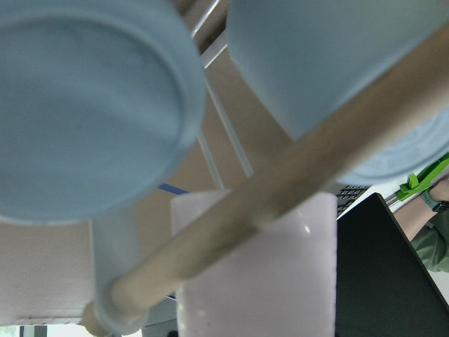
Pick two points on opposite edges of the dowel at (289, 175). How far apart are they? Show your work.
Physical span ~ 1.2 cm
Edge pixels: (275, 157), (307, 198)
Apparent span = sqrt((307 - 275)**2 + (198 - 157)**2) = 52 px
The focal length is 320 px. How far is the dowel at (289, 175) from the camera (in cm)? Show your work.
Distance = focal length * physical span / apparent span = 320 * 1.2 / 52 = 7.4 cm
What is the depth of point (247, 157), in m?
0.353
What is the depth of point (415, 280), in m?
0.380
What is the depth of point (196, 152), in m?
0.323
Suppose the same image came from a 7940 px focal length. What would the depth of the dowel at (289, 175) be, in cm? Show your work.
Distance = focal length * physical span / apparent span = 7940 * 1.2 / 52 = 183.2 cm
